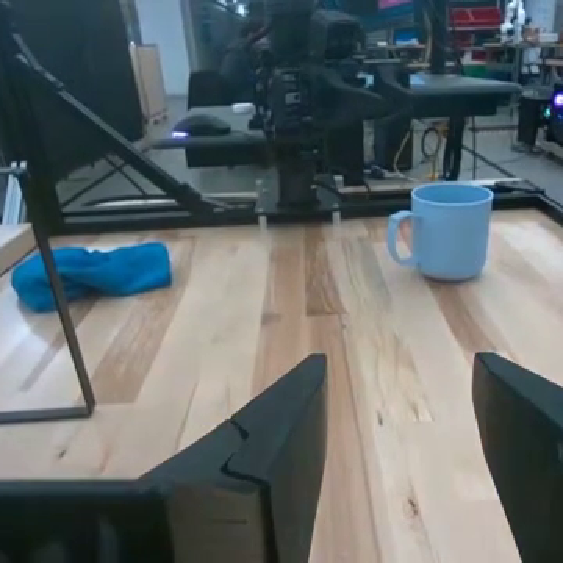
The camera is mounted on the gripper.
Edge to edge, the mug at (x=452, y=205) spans 10.9 cm.
